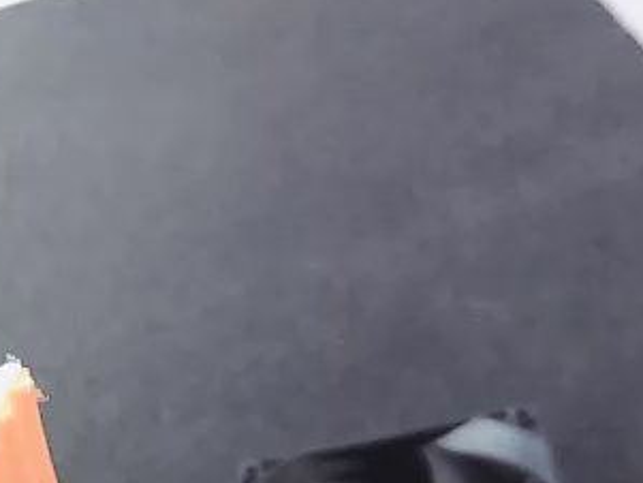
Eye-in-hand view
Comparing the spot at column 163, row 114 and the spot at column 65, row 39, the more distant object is the spot at column 65, row 39.
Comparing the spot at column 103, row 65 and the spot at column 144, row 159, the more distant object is the spot at column 103, row 65.
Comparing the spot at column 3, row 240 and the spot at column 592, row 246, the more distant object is the spot at column 3, row 240.
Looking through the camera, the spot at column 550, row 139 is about 22 inches away.
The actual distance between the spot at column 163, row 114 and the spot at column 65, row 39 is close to 8 inches.
